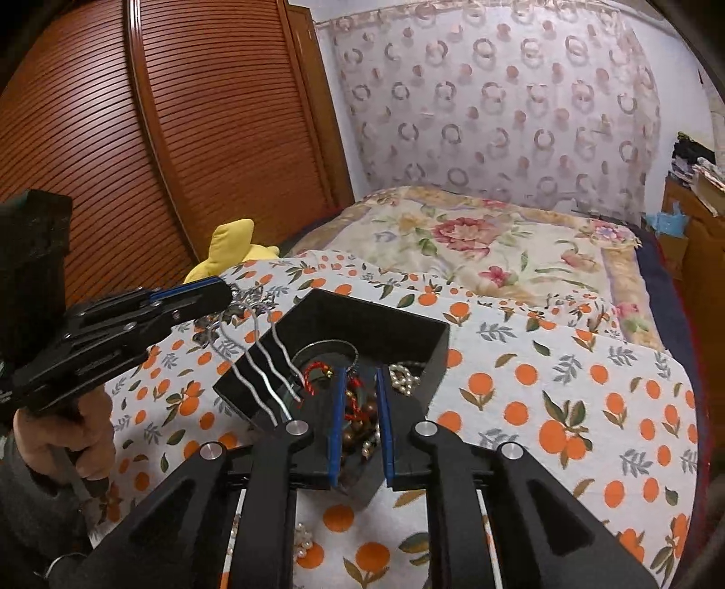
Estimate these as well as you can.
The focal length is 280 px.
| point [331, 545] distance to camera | 5 in. |
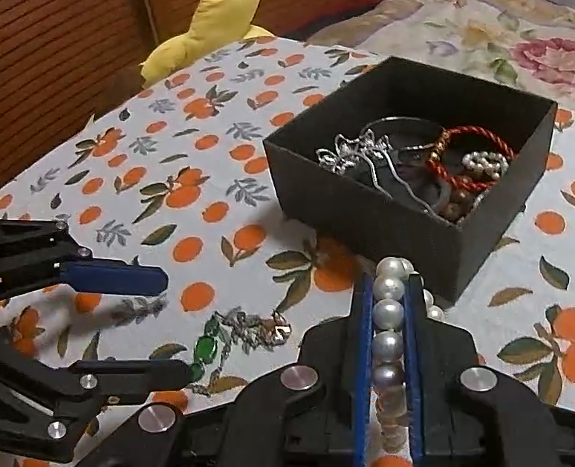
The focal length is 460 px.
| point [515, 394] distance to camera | 3 in. |
